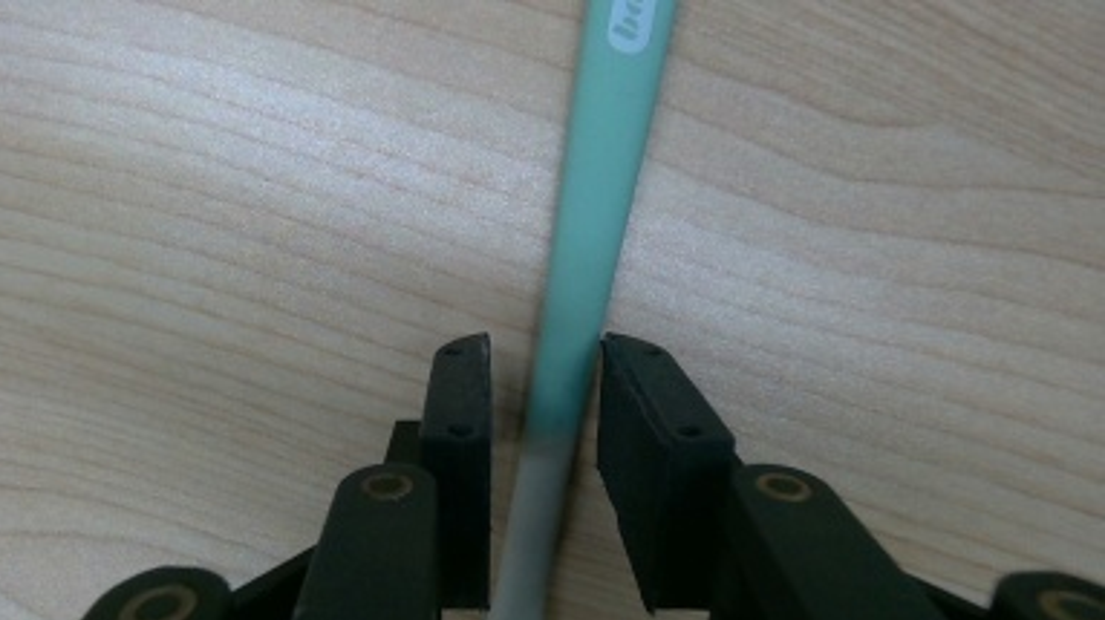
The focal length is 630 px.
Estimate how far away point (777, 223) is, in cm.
11.2
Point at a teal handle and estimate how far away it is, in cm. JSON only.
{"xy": [584, 223], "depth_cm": 10.7}
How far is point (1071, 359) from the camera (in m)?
0.114
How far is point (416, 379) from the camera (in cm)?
11.5
